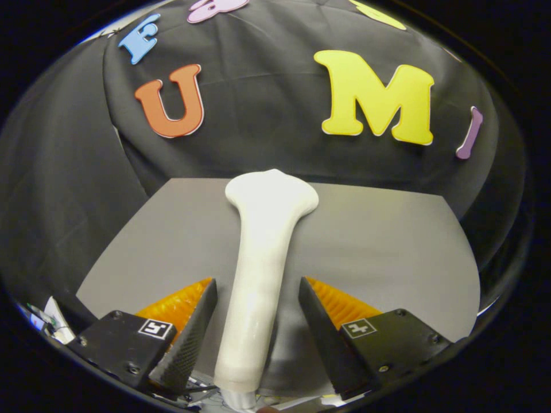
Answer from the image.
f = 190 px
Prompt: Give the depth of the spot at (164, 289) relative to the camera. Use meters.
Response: 0.144

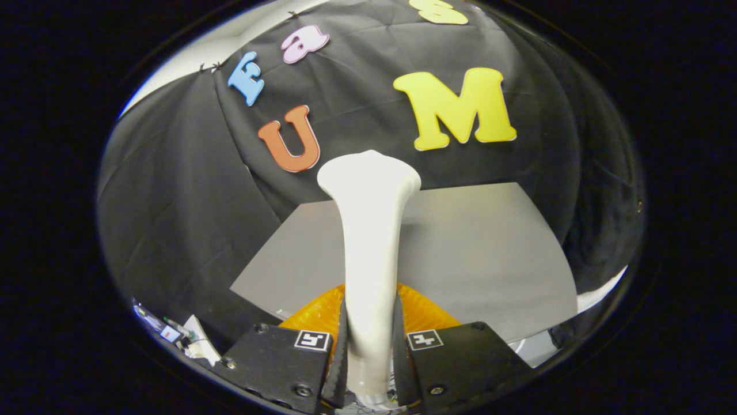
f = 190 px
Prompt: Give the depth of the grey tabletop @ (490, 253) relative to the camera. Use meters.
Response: 0.198

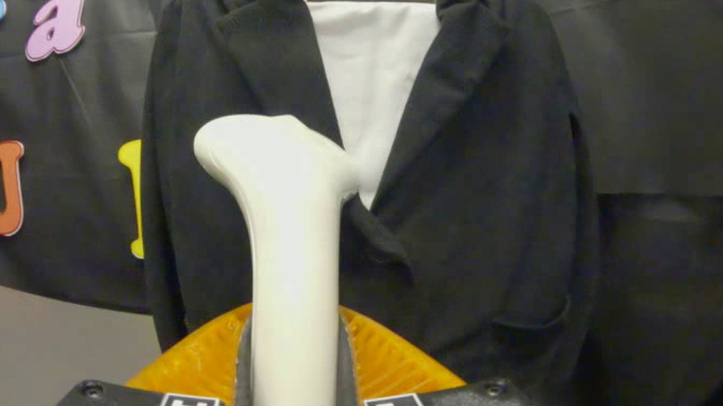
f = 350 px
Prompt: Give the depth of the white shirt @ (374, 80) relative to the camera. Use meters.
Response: 0.266

